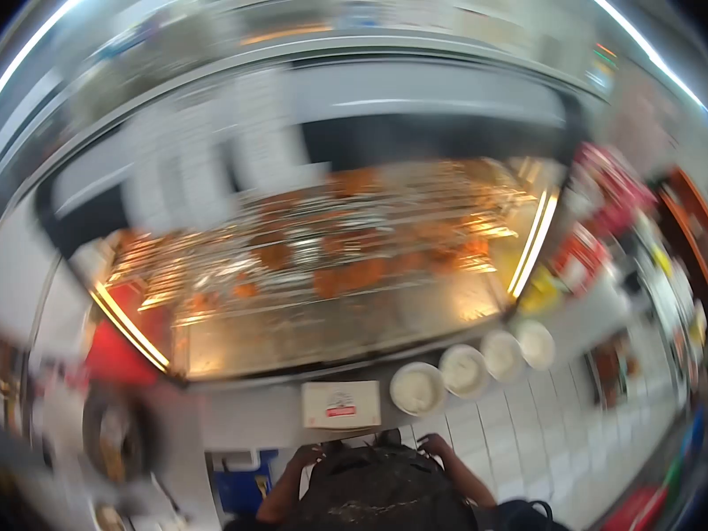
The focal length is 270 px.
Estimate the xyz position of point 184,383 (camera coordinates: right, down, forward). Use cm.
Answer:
(-40.1, 27.6, 50.7)

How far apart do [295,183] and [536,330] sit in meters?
0.746

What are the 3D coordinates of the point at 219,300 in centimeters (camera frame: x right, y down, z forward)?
(-30.6, 7.9, 56.6)

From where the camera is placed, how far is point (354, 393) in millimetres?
575

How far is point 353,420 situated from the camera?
1.760 feet

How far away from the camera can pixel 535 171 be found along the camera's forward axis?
0.415m

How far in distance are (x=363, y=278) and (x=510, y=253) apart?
1.291ft

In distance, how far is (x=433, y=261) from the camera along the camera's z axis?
1.996 ft

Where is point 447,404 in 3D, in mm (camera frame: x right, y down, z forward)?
(488, 718, 1225)

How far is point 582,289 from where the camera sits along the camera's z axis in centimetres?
72.0

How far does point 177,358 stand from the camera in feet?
1.783

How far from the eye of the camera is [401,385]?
0.580 m

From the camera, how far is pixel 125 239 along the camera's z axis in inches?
14.45

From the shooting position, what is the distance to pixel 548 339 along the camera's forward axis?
0.607 meters
